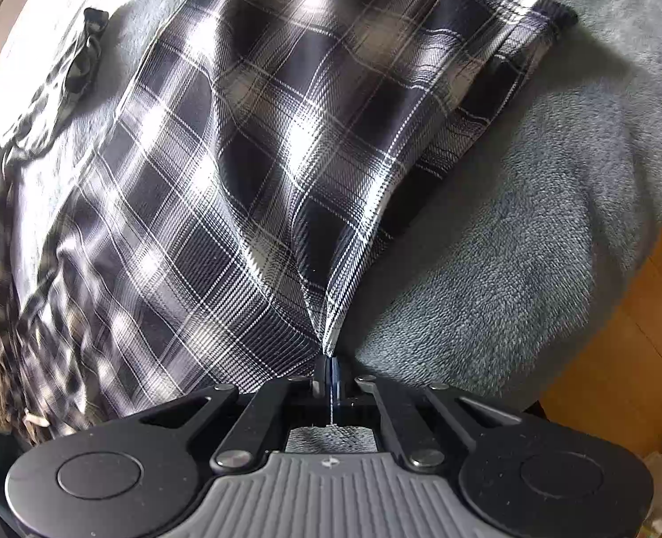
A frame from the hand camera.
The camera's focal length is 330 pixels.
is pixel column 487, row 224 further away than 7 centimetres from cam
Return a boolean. True
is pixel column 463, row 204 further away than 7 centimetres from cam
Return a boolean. True
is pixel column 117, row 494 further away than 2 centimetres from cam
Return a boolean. True
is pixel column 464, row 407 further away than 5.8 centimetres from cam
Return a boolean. True
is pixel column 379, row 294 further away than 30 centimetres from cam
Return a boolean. False
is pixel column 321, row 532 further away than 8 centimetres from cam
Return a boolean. False
